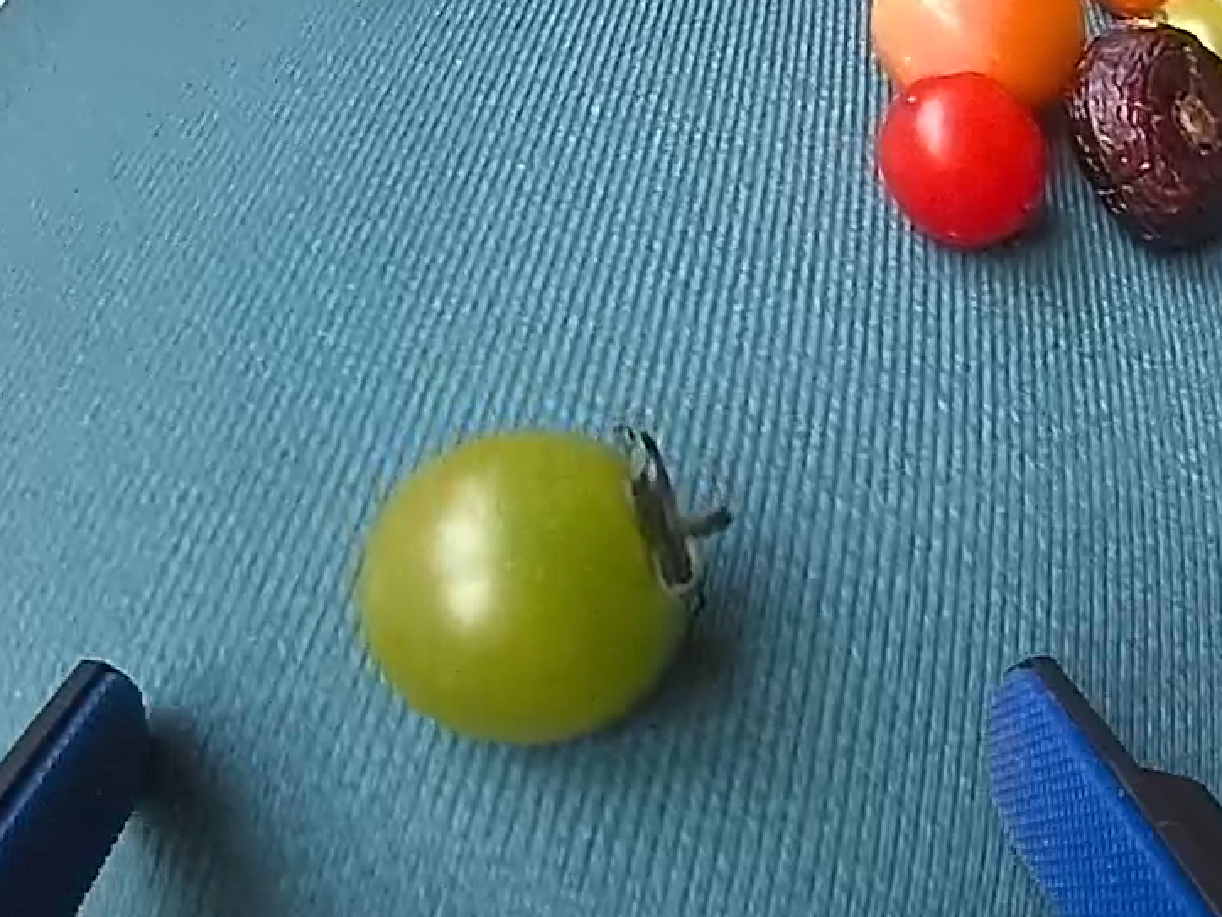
Suppose scene points in front of the lens get negative z values. Which object's z is the minimum of the two, the green tomato located at (529,573) or the red tomato located at (959,146)?
the red tomato
Along the camera's left-right direction, which way would the dark wrinkled fruit located at (1157,115) have to move to get closer to the green tomato located at (529,573): right or left?
left
To keep the green tomato located at (529,573) from colliding with the dark wrinkled fruit located at (1157,115), which sideways direction in the image should it not be moved, right or left?
right
If you spun the picture half a turn, which of the dark wrinkled fruit located at (1157,115) or the green tomato located at (529,573) would sit lower in the frame?
the dark wrinkled fruit
A rope from the camera is just long enough to reach the red tomato located at (959,146). Would it reach the green tomato located at (529,573) too?
yes
